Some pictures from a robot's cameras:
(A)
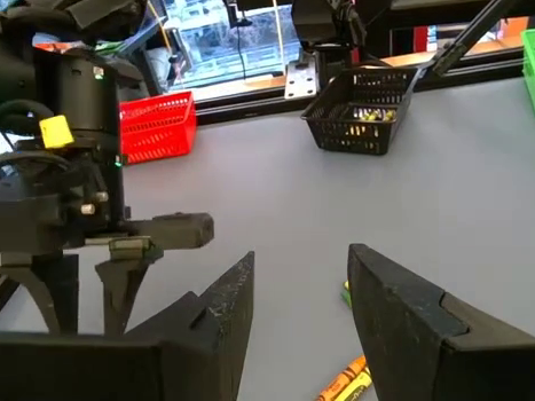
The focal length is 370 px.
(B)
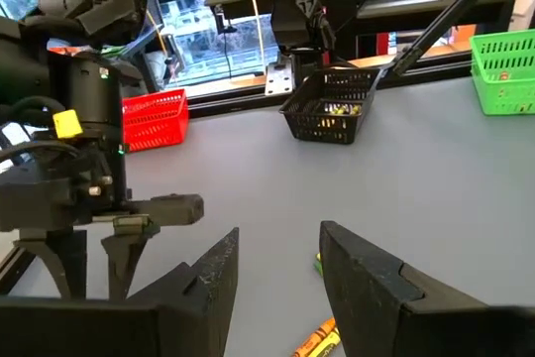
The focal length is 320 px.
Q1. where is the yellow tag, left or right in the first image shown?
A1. Left.

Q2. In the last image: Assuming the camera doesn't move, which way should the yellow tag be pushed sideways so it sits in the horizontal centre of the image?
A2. Right.

